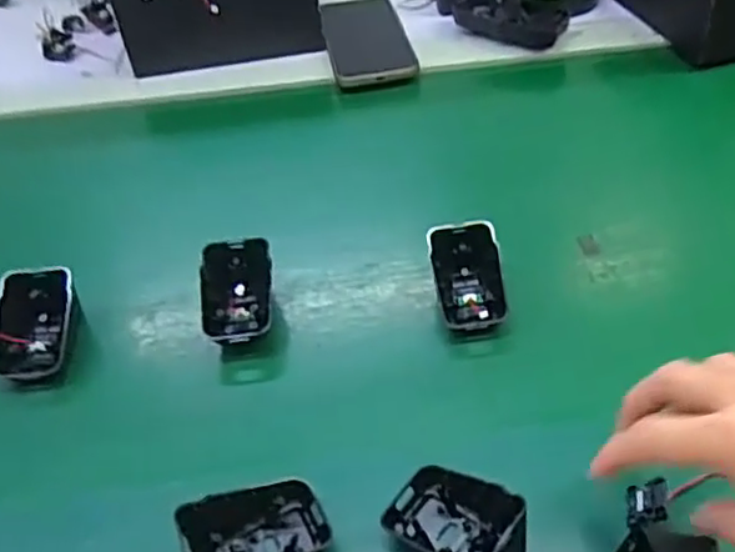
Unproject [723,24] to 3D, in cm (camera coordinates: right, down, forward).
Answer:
(30.6, -21.7, 65.2)

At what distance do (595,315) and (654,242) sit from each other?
0.409 ft

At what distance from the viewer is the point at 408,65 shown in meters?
0.724

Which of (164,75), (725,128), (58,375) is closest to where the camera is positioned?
(58,375)

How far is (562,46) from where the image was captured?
0.728 meters

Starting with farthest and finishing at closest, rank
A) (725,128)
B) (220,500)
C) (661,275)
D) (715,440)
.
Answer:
1. (661,275)
2. (725,128)
3. (220,500)
4. (715,440)

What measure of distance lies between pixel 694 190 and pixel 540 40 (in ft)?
1.148

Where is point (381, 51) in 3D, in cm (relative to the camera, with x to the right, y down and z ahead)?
(1.3, -21.1, 74.0)

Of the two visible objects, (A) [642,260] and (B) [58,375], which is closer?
(B) [58,375]

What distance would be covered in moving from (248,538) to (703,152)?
0.747 metres

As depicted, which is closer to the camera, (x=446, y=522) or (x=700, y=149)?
(x=446, y=522)

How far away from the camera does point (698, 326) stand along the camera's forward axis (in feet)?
3.264

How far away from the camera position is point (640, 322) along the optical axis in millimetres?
1017

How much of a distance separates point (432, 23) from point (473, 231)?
0.349 metres

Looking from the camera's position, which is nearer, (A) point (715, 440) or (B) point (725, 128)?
(A) point (715, 440)

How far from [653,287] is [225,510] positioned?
764mm

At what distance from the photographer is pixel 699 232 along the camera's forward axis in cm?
95.6

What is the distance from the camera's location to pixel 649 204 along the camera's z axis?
38.10 inches

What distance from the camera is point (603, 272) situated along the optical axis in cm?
101.5

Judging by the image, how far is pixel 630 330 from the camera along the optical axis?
1.024 m

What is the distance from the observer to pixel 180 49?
71.2 centimetres

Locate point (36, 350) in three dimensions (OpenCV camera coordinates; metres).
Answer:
(-0.202, 0.045, 0.501)

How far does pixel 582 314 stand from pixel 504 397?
0.516ft
